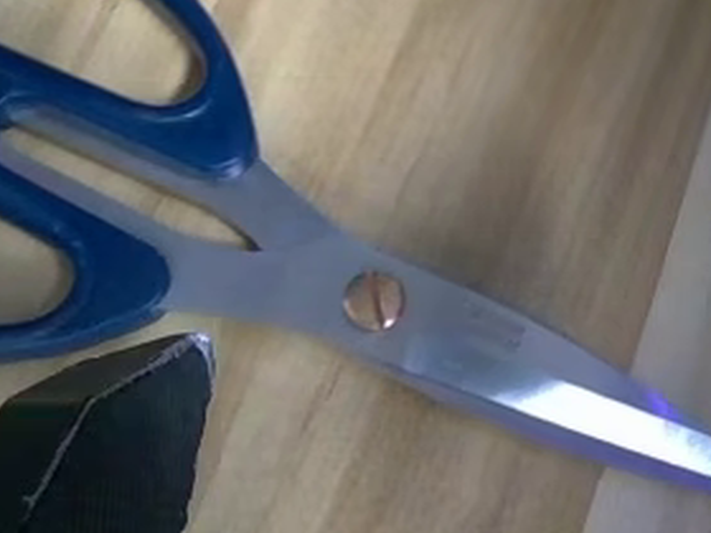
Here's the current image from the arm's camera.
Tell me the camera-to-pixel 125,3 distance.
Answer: 17.9 centimeters.
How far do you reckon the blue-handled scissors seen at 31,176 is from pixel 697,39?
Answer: 11.7 centimeters.
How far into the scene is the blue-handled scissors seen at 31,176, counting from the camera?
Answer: 16.4 centimeters.
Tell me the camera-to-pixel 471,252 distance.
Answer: 16.3 centimeters.
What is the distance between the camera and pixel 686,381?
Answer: 15.7 centimeters.
